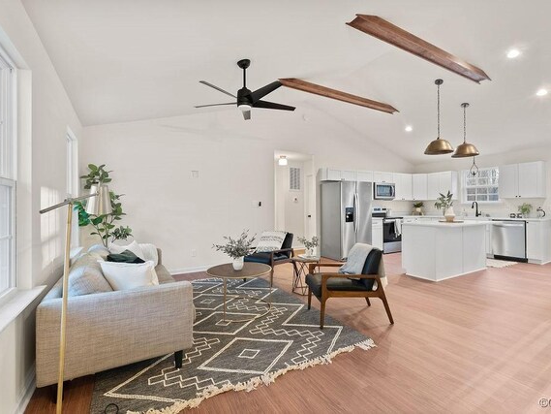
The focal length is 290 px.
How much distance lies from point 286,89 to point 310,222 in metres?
3.06

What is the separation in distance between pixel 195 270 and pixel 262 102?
323 cm

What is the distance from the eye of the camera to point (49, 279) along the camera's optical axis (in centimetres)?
252

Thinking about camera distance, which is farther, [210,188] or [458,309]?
[210,188]

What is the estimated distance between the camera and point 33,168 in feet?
6.80

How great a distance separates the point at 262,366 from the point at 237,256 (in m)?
1.28

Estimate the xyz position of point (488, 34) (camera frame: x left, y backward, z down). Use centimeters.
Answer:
(-256, -336, -206)

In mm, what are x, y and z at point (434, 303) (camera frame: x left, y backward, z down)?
(-1893, -3370, 1154)

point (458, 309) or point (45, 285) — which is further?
point (458, 309)

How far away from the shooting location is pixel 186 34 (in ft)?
7.98

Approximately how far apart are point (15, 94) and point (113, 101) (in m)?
1.89

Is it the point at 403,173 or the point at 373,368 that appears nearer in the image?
the point at 373,368

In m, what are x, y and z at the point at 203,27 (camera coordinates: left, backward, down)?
(0.58, -2.38, -1.45)

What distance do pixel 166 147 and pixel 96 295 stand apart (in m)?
3.54

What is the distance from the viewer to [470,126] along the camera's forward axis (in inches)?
216

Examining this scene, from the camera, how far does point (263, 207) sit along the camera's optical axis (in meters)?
5.91

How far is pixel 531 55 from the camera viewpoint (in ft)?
11.8

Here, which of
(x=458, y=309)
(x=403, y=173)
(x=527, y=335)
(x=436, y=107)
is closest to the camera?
(x=527, y=335)

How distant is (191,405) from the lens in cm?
179

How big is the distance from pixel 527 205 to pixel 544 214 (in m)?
0.34

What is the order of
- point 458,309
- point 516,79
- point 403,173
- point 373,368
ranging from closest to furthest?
point 373,368 < point 458,309 < point 516,79 < point 403,173

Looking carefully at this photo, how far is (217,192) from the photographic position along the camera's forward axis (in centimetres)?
549

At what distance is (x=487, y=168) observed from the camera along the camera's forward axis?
6467 millimetres
